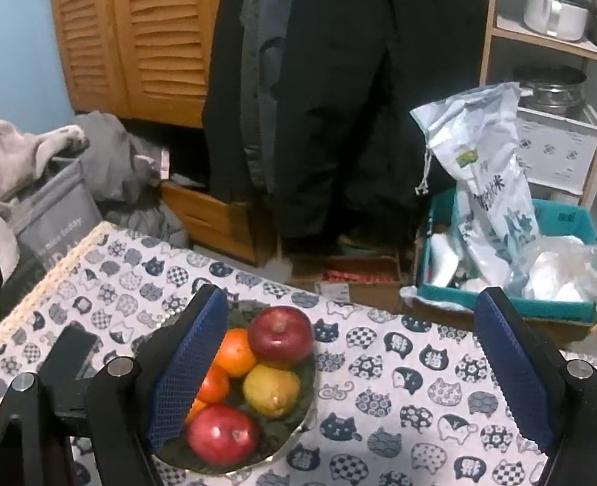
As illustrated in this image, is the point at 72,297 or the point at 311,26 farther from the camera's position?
the point at 72,297

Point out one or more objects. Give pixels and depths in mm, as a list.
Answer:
- bowl (302, 399): 395 mm

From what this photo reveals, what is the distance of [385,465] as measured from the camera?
0.352 metres

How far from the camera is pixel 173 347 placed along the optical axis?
8.9 cm

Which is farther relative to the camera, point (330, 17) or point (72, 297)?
point (72, 297)

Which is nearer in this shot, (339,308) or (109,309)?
(339,308)

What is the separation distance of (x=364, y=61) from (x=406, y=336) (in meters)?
0.419

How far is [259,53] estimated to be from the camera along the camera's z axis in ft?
1.895

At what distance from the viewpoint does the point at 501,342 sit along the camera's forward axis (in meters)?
0.090

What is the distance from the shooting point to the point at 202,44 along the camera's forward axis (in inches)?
27.91

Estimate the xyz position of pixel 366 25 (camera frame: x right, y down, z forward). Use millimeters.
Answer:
(99, -340, 510)

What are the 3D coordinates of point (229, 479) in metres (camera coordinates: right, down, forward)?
(-0.088, 0.272, 0.365)

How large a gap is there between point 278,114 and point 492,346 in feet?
1.875

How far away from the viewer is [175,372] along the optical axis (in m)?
0.084

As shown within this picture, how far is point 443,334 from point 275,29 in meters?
0.535

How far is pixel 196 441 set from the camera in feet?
1.132

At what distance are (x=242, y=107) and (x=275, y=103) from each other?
7.7 cm

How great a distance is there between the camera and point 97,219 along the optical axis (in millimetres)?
731
